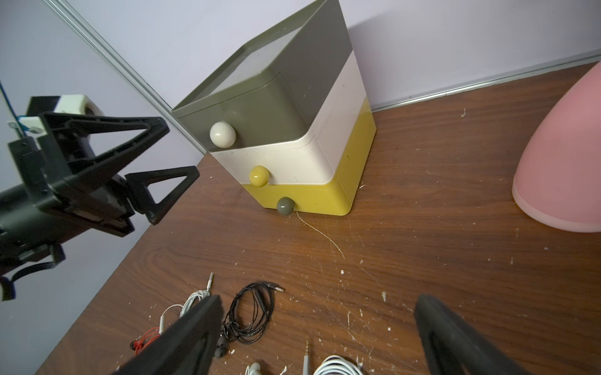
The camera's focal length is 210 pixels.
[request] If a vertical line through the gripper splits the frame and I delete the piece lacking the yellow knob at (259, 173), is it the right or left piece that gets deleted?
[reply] right
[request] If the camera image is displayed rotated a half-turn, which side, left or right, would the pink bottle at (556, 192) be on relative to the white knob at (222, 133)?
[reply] left
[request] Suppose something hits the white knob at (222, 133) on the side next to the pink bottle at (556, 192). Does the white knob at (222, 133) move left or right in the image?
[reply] left
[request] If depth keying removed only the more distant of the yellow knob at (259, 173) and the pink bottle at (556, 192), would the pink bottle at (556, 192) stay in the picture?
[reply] yes
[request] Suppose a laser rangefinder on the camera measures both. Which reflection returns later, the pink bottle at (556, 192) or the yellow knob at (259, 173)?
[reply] the yellow knob
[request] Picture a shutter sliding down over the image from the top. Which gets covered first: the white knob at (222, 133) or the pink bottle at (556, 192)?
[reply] the white knob
